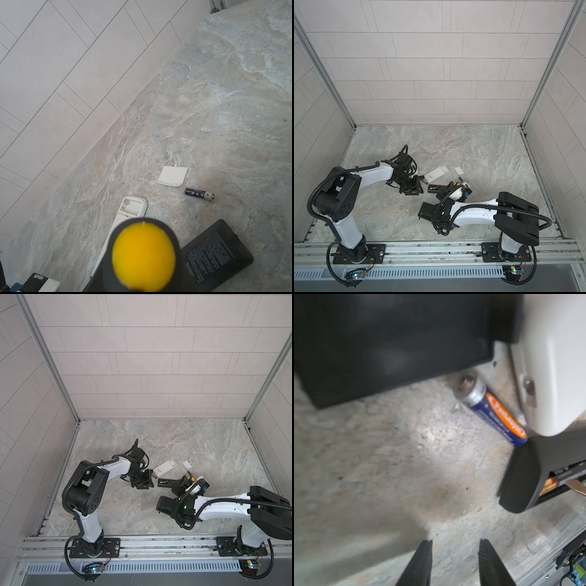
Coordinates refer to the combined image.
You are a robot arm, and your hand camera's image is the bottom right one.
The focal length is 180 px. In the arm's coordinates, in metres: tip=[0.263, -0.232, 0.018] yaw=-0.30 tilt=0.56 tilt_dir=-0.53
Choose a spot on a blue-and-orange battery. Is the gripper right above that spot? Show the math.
Blue-and-orange battery: at (489, 413)
Spot straight below the gripper: (444, 531)
Gap right in the image ≈ 0.014 m
Gap up in the image ≈ 0.068 m
Image right, in the arm's axes = (cos(yaw), sin(yaw)) = (cos(-0.30), sin(-0.30)) = (0.955, -0.296)
Image up, in the arm's axes = (-sin(yaw), cos(yaw)) = (0.296, 0.955)
Move = gap right × image right + gap up × image up = 0.014 × (0.955, -0.296) + 0.068 × (0.296, 0.955) = (0.033, 0.061) m
New position = tip + move = (0.263, -0.232) + (0.033, 0.061) = (0.296, -0.171) m
Distance to move = √(0.033² + 0.061²) = 0.069 m
Lined up (within 0.02 m)? 0.069 ≥ 0.02, so no
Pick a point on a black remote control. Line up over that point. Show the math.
Black remote control: at (566, 452)
Spot straight below the gripper: (444, 531)
Gap right in the image ≈ 0.068 m
Gap up in the image ≈ 0.036 m
Image right, in the arm's axes = (cos(yaw), sin(yaw)) = (cos(-0.30), sin(-0.30)) = (0.955, -0.296)
Image up, in the arm's axes = (-sin(yaw), cos(yaw)) = (0.296, 0.955)
Move = gap right × image right + gap up × image up = 0.068 × (0.955, -0.296) + 0.036 × (0.296, 0.955) = (0.076, 0.014) m
New position = tip + move = (0.263, -0.232) + (0.076, 0.014) = (0.339, -0.218) m
Distance to move = √(0.076² + 0.014²) = 0.077 m
Lined up to begin with (within 0.02 m)? 0.077 ≥ 0.02, so no
